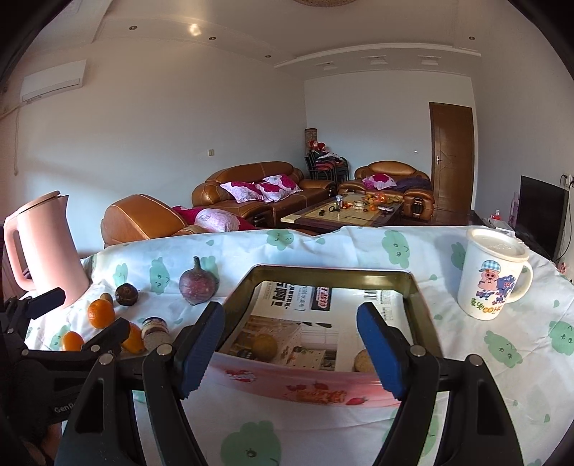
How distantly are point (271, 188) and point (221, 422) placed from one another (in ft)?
9.141

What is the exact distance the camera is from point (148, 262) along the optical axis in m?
0.318

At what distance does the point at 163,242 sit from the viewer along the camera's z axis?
1.125 feet

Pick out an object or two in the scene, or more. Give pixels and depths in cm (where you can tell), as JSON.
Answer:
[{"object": "cloud-print tablecloth", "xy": [502, 376]}, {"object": "pink tin box", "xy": [323, 389], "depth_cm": 13.4}, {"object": "white cartoon mug", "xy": [493, 276]}]

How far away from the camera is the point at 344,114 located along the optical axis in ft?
12.492

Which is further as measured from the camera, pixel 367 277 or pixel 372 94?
pixel 372 94

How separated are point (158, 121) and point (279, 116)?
232.8 centimetres

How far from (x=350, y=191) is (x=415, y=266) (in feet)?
10.858

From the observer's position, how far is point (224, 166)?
2850 millimetres

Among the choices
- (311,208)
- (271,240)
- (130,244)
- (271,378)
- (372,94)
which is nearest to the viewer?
(271,378)

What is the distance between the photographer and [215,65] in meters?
2.222

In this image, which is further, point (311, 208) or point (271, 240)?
point (311, 208)

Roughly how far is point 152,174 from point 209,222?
4.642 feet

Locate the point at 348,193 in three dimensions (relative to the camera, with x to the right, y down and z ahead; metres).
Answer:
(0.918, -0.836, 3.267)

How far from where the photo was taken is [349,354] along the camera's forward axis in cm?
19.0

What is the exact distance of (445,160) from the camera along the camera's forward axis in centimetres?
314.4

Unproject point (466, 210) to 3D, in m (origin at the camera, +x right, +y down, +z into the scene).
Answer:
(3.473, -0.704, 3.234)

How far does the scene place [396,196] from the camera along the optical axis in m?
2.232
